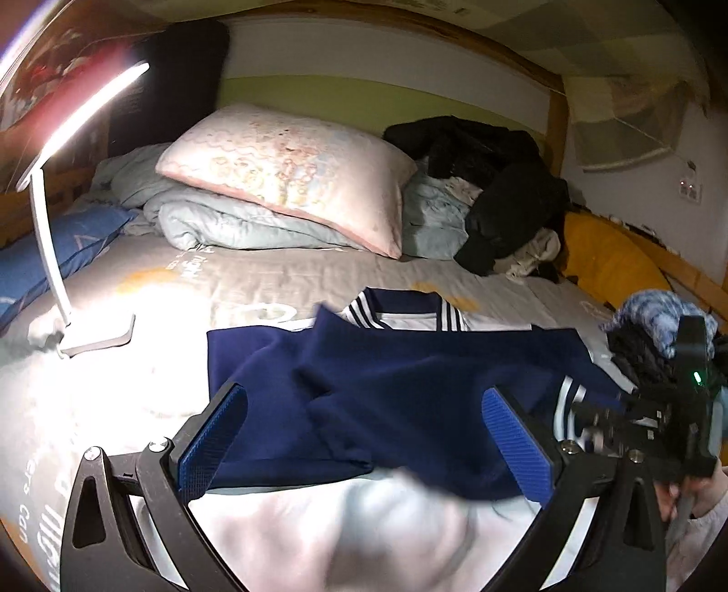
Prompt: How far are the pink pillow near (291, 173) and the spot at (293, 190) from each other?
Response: 39 mm

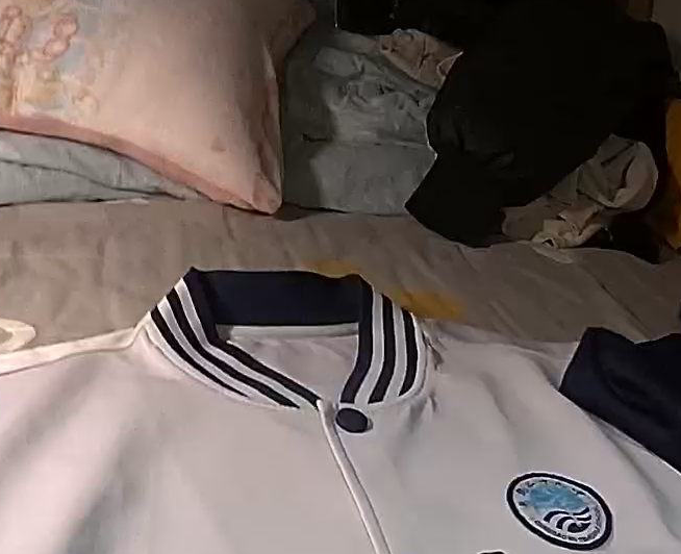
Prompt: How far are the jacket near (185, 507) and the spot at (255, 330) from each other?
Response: 184 mm

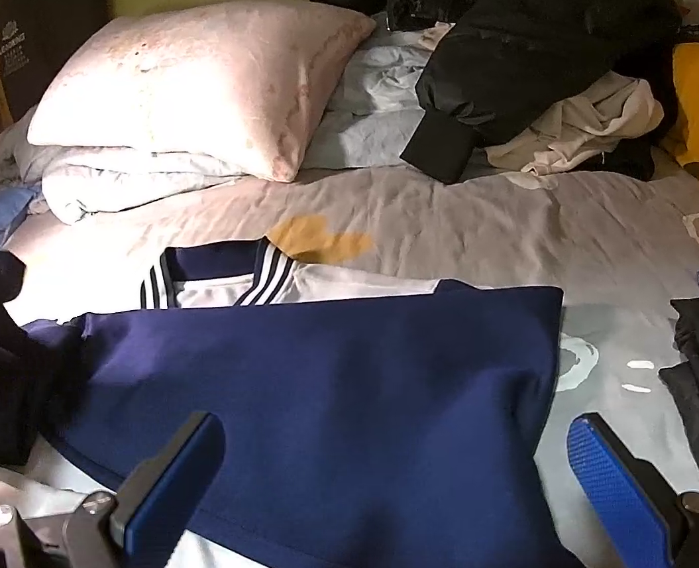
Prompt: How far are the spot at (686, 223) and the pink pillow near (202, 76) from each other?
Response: 727 mm

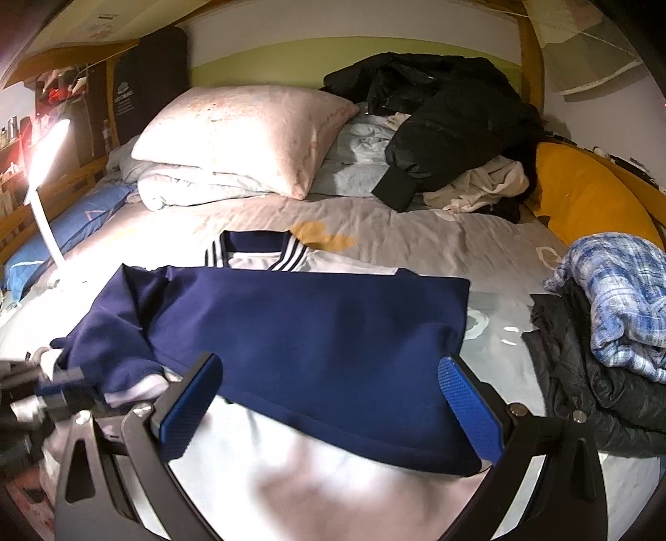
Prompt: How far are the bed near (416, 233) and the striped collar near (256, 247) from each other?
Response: 292 mm

